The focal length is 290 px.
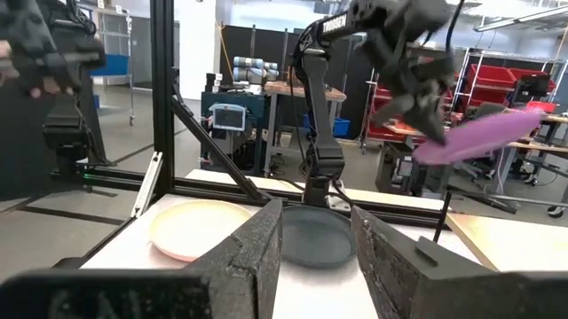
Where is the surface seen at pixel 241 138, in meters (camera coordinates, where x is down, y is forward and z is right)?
(-0.208, 2.770, -0.425)

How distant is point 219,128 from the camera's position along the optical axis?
2.511 m

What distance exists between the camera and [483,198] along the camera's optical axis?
2.738 meters

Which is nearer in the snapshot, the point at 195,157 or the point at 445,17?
the point at 445,17

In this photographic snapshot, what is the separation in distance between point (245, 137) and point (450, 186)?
2165 mm

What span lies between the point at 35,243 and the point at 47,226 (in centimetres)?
17.1

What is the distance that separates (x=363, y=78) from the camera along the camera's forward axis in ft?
12.664

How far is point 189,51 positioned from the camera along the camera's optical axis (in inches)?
152.86

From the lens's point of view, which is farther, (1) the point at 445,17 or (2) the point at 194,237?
(2) the point at 194,237

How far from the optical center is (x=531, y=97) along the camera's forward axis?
3299 millimetres

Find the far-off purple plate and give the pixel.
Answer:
(480,133)

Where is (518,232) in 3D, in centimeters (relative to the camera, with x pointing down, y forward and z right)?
(9.1, 36.0, 29.4)

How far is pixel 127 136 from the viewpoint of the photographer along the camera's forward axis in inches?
136.94

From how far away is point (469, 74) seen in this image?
139.42 inches

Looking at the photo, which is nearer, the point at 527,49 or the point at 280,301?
the point at 280,301

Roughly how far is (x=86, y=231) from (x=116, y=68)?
2.571m

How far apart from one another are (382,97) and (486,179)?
4.937 ft

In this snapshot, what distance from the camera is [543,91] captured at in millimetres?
3247
